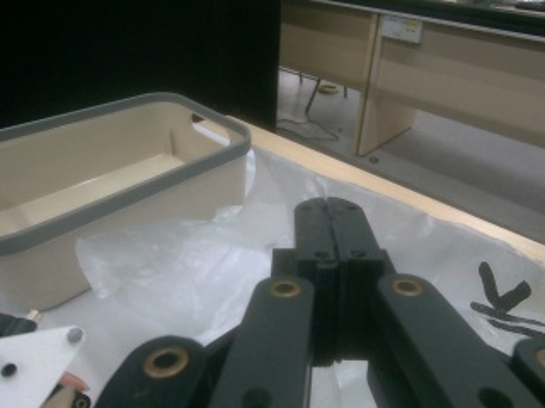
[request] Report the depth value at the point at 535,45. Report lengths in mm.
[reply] ~1204 mm
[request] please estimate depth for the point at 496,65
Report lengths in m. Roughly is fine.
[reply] ~1.31 m
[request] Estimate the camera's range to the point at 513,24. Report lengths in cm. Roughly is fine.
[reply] ~118 cm
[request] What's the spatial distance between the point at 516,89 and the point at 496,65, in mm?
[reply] ~115 mm
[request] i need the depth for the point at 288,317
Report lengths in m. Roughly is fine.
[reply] ~0.06 m
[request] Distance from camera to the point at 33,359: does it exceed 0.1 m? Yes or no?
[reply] yes
